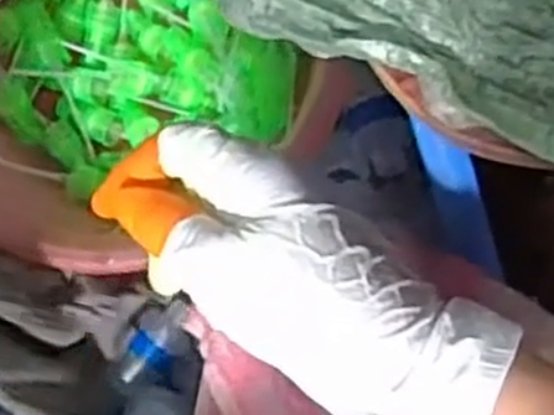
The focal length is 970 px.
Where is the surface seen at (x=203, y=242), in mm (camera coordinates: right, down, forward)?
(-23, 12, 320)

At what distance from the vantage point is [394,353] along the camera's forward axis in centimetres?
30.0

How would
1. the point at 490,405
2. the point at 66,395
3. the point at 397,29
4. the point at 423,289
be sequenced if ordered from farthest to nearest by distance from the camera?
the point at 66,395, the point at 423,289, the point at 490,405, the point at 397,29

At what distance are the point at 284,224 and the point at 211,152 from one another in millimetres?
42

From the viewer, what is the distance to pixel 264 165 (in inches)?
12.90

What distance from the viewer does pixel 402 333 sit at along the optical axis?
0.990 feet

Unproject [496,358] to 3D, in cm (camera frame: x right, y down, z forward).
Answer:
(6.8, 4.7, 29.8)

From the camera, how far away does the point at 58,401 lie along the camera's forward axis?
50.6 cm

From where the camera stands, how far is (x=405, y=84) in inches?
8.82

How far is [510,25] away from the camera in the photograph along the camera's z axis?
0.21 m

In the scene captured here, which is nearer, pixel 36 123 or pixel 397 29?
pixel 397 29

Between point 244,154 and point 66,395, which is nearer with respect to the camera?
point 244,154

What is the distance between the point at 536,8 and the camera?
20.9 cm

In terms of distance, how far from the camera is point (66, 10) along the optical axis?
54.4 centimetres

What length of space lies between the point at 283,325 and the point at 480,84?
127mm

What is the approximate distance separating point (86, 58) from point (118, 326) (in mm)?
149

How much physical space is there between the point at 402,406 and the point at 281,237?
0.07m

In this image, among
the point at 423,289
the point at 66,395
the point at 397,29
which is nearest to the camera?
the point at 397,29

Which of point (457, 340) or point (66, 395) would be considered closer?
point (457, 340)

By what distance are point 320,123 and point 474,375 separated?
172mm

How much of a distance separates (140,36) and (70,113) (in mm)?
57

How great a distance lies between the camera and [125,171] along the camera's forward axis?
1.205ft

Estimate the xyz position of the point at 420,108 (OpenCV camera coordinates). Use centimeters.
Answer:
(3.3, -2.3, 22.3)
